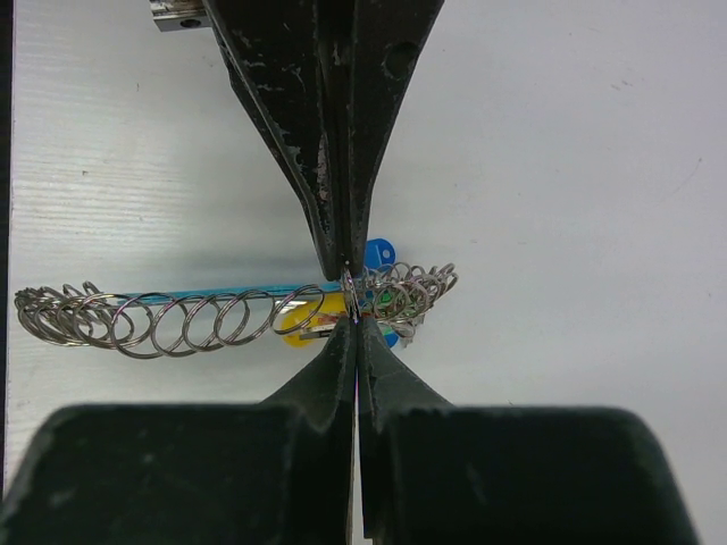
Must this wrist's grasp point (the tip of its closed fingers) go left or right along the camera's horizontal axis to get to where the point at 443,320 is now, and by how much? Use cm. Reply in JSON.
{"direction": "right", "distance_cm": 5.7}

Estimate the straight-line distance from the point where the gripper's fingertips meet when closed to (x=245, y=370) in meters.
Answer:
0.13

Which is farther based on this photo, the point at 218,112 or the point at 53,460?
the point at 218,112

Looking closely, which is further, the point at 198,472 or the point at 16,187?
the point at 16,187

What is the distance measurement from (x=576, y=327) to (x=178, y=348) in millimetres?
290

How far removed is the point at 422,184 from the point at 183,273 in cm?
16.8

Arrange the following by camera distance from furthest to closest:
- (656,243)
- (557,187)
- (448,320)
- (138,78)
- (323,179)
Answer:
(656,243) > (557,187) > (448,320) > (138,78) > (323,179)

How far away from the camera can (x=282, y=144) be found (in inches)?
4.18

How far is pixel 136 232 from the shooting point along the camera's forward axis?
9.60 inches

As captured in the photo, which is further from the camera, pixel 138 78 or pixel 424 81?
pixel 424 81

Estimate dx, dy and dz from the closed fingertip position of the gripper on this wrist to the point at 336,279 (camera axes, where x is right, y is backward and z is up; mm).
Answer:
(-7, 1, 15)

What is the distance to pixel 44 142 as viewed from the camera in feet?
0.76

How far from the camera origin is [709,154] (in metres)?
0.43

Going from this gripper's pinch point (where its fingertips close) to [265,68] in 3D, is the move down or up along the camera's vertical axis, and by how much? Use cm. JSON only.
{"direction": "up", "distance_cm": 5.9}

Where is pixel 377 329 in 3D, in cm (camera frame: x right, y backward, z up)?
(0.4, -12.8, -1.6)

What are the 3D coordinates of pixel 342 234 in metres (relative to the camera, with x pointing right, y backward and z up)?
(-0.006, -0.135, 0.012)

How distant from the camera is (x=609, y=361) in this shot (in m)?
0.36

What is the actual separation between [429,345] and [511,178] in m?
0.15

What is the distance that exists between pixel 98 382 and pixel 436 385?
0.20 meters

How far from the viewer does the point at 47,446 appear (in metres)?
0.03

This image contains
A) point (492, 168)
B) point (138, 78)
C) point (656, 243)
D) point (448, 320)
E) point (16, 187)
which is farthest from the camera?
point (656, 243)

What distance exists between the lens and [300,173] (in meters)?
0.11

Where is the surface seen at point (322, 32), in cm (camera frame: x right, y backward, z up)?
(-0.8, -9.0, 5.0)

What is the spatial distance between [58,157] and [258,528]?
0.883ft

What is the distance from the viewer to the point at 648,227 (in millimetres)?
390

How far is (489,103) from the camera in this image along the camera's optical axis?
34.0cm

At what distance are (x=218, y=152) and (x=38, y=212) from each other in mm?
99
